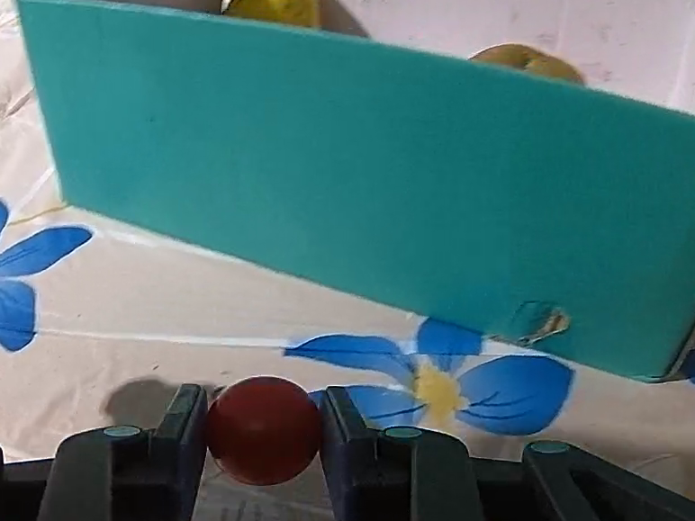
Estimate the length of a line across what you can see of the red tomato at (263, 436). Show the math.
Real span ≈ 2.1 cm
Edges: (263, 377), (263, 485)
Span in pixels = 485 - 377 = 108 px
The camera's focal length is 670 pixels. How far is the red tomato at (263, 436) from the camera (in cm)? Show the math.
Distance = focal length * real span / span in pixels = 670 * 2.1 / 108 = 13.0 cm
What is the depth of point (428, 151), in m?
0.210
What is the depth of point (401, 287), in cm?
25.3
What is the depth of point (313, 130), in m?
0.225
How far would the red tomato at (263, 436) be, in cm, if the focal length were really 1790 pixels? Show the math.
Distance = focal length * real span / span in pixels = 1790 * 2.1 / 108 = 34.8 cm
